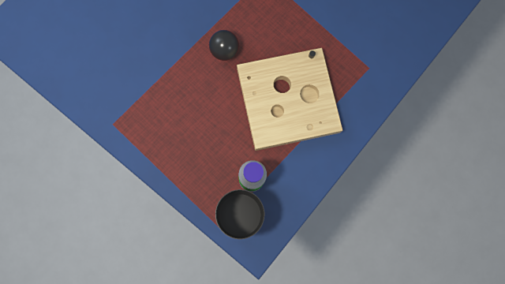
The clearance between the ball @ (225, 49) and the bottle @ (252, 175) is 19.0 cm.
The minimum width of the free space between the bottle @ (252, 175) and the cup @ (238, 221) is 0.6 cm.
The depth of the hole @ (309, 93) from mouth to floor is 1.7 cm.
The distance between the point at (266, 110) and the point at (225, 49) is 12.6 cm.
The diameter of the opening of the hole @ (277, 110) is 2.3 cm.
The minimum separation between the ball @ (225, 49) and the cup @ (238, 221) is 23.4 cm.
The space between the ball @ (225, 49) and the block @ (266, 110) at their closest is 1.5 cm.
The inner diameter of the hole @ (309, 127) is 1.2 cm.
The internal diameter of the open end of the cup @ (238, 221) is 7.2 cm.
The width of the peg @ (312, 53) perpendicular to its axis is 1.1 cm.
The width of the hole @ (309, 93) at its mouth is 3.4 cm.
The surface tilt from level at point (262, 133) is 0°.
